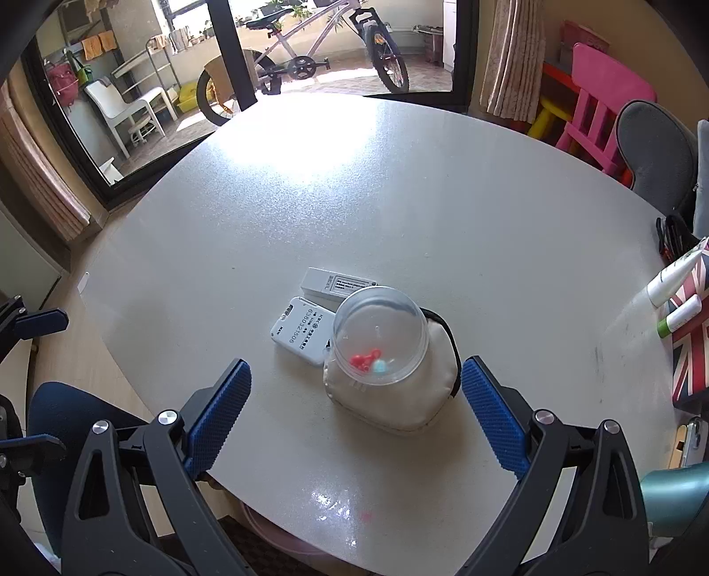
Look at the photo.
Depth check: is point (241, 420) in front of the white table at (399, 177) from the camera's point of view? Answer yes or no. yes
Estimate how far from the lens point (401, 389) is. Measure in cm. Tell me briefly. Relative to the camera, point (401, 389) sits at a depth of 15.2 centimetres.
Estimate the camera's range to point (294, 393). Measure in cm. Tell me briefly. Looking through the camera, point (294, 393) is about 17.5 centimetres away.
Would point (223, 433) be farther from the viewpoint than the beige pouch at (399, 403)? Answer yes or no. no
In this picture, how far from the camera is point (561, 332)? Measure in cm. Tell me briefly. The z-distance from the camera to point (561, 332) is 17.1 centimetres.
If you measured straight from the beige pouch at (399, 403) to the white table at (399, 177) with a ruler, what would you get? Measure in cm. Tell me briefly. From the beige pouch at (399, 403) to the white table at (399, 177) it is 22.4 centimetres.
